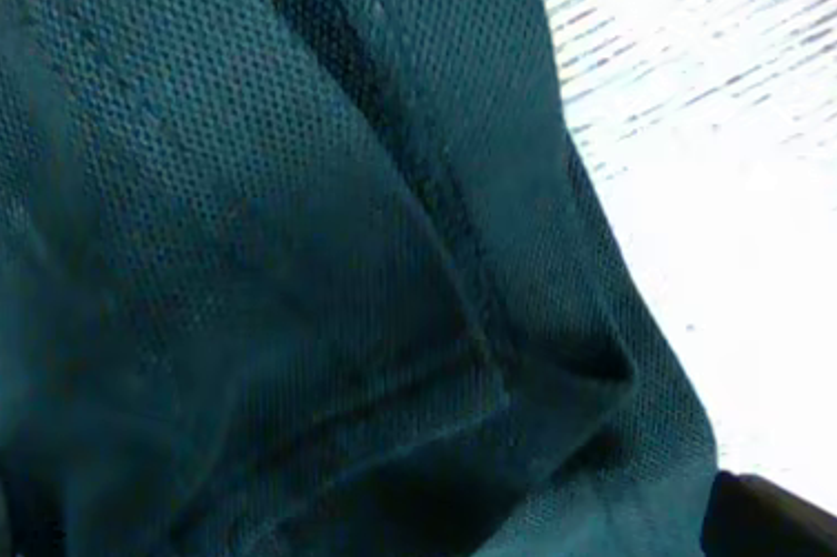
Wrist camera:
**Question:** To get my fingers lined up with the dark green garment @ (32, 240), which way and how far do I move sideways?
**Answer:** 4.2cm left

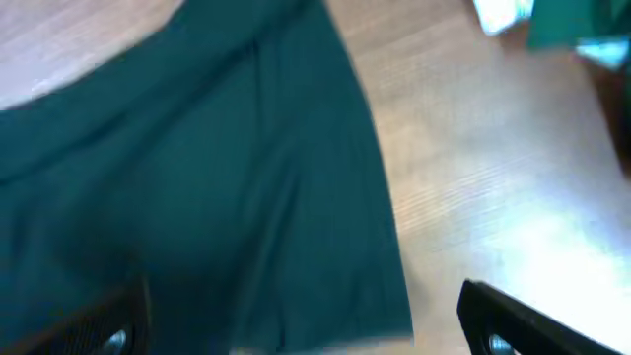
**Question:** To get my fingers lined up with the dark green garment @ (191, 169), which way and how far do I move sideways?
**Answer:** 10.4cm left

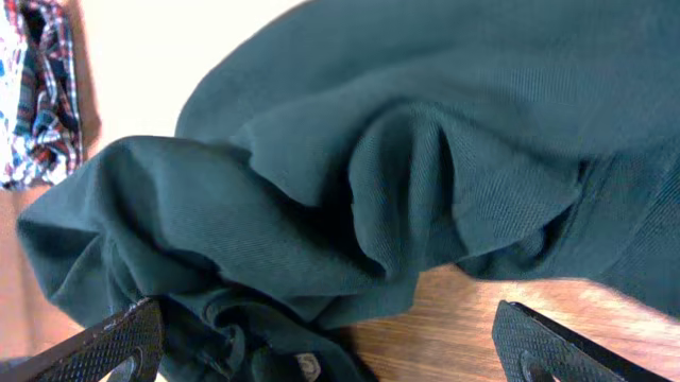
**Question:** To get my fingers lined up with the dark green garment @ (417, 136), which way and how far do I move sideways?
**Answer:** 3.0cm right

